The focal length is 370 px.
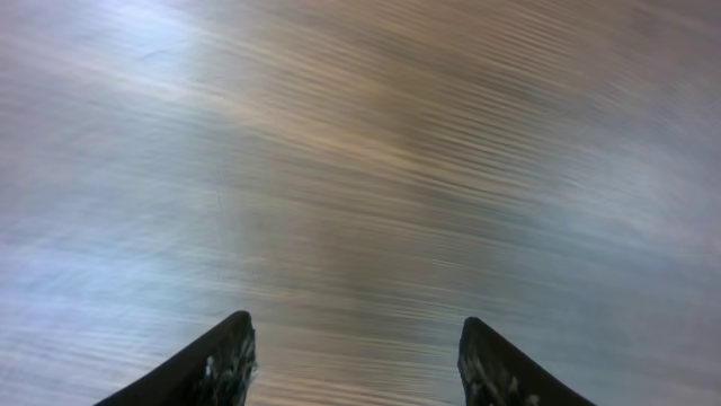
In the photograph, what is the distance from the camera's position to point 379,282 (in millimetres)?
188

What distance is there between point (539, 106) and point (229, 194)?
0.493 ft

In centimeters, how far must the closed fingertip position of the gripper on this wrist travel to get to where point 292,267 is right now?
9.1

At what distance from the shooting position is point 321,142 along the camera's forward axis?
0.541 ft

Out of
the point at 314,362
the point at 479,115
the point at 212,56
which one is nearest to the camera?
the point at 212,56

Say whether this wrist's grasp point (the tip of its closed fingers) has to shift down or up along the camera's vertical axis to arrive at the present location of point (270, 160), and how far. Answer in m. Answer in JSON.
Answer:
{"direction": "up", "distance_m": 0.053}

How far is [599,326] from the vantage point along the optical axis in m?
0.213

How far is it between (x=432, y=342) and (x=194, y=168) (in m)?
0.152

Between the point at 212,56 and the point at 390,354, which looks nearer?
the point at 212,56

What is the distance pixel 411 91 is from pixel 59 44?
14.3cm

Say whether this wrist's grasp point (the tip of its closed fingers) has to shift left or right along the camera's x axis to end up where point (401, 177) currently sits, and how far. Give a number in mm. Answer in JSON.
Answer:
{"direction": "right", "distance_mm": 20}

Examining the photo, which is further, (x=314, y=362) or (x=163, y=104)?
(x=314, y=362)

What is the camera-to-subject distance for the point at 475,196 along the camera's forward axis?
0.593 ft

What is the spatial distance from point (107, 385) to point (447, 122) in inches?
8.49

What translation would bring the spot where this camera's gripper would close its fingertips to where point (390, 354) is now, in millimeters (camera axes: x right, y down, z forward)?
(17, 49, 106)

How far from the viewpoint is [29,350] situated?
176 millimetres

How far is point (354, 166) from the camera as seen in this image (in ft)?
0.556

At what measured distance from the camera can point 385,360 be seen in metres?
0.202

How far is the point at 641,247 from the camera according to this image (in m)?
0.201

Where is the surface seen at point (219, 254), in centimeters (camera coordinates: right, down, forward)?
(-6.8, 2.4, 17.3)

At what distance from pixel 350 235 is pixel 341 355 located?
2.75 inches

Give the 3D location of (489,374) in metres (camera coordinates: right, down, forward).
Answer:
(0.027, 0.036, 0.076)

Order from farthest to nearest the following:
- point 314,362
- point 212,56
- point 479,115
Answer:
1. point 314,362
2. point 479,115
3. point 212,56

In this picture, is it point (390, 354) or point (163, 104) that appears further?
point (390, 354)

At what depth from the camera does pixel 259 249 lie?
17.5 cm

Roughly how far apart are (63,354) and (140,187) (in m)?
0.097

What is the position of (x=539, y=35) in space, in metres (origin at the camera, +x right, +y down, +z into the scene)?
(0.080, -0.076, 0.163)
